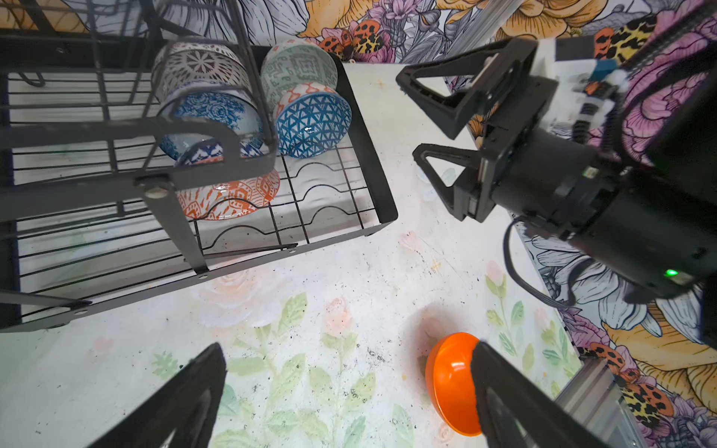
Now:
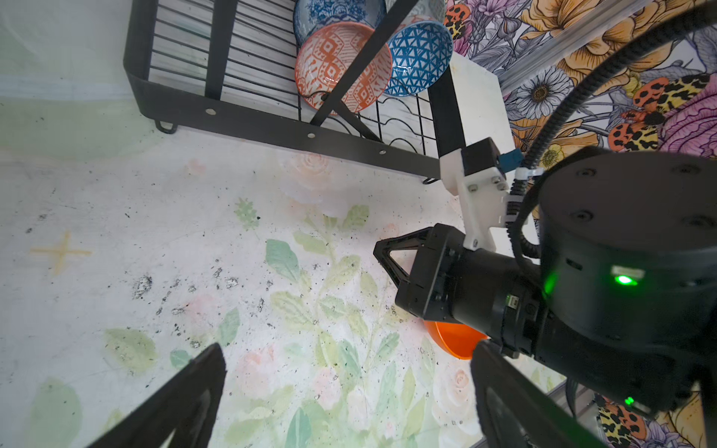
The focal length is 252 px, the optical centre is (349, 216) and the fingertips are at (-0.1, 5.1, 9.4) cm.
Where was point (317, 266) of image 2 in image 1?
[257, 386]
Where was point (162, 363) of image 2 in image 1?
out of view
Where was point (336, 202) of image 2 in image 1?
[267, 306]
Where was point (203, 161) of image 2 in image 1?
[109, 335]
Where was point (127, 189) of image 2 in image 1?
[33, 405]
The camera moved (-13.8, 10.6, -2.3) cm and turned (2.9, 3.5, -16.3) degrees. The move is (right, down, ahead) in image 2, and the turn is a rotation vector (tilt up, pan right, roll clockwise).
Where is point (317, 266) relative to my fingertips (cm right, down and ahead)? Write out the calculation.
Match in image 1: (257, 386)
Lens distortion: small
Corrected for the turn = (257, 386) rotated by (-2.9, -3.5, 16.3) degrees = (186, 373)
Parallax in x = 186 − 317 = -131 px
Pixels from centre = 186 − 349 = -163 px
Depth = (focal length × move right − pixels from centre × move ahead) ÷ parallax = (252 × (-13.8) − (-163) × (-2.3)) ÷ (-131) = (-3477.6 − 374.9) ÷ (-131) = -3852.5 ÷ (-131) = 29.4 cm
Right of the camera ≈ -3.7 cm
Down from the camera ≈ 5.5 cm
Offset = (right, down, depth) − fingertips = (-3.7, 5.5, 29.4) − (-0.1, 5.1, 9.4) = (-3.6, 0.4, 20.0) cm
Between the fingers? no
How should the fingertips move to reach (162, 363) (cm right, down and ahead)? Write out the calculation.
Match in image 1: out of view, so can't triangulate
Estimated depth ≈ 21.3 cm
Right of the camera ≈ -15.8 cm
Down from the camera ≈ 11.7 cm
Offset = (right, down, depth) − fingertips = (-15.8, 11.7, 21.3) − (-0.1, 5.1, 9.4) = (-15.7, 6.6, 11.9) cm
Between the fingers? no
